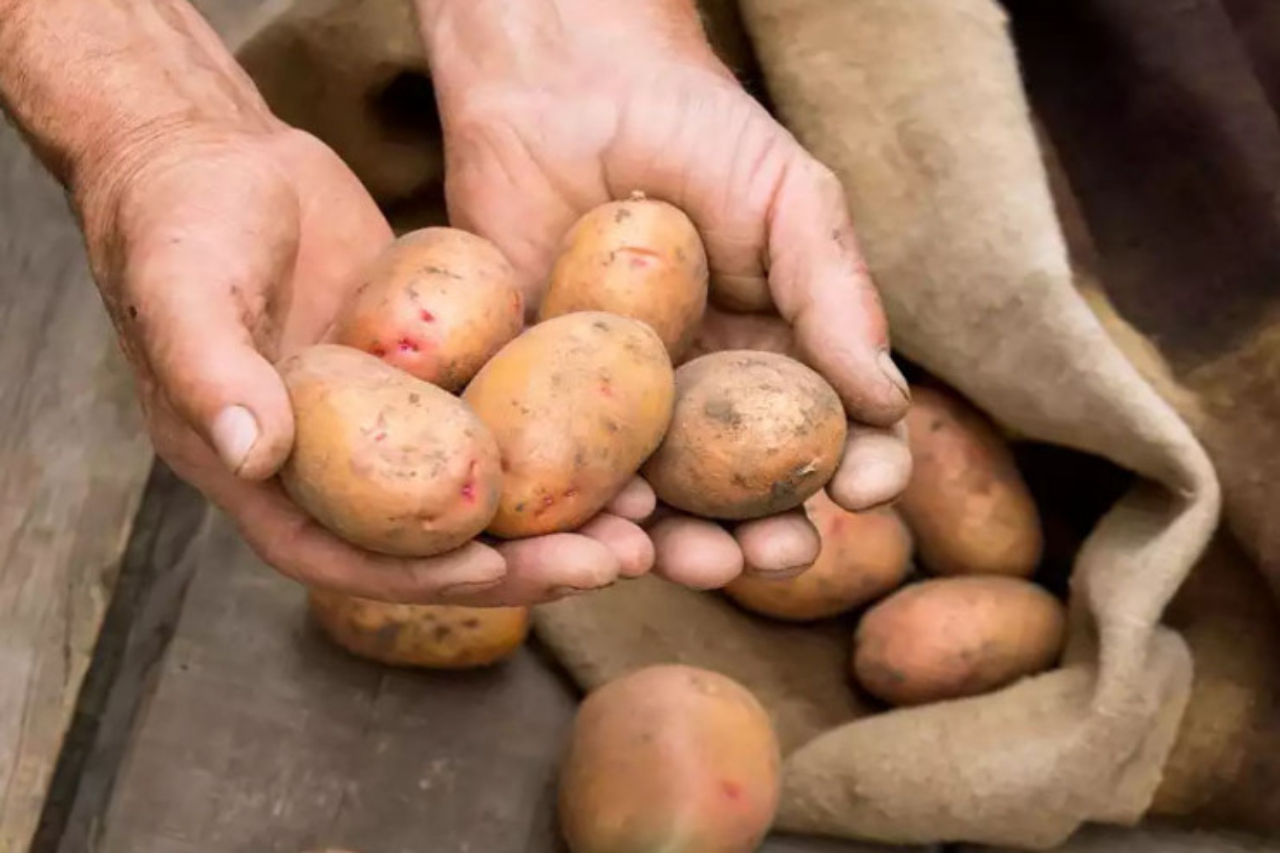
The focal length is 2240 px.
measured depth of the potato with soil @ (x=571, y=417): 0.563 meters
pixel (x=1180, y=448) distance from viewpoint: 0.728 meters
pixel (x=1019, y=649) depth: 0.761 meters
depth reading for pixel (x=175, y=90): 0.664 meters
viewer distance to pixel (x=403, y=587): 0.565 meters
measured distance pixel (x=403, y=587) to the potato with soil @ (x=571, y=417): 0.060 meters
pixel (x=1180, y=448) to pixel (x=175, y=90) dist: 0.337 meters
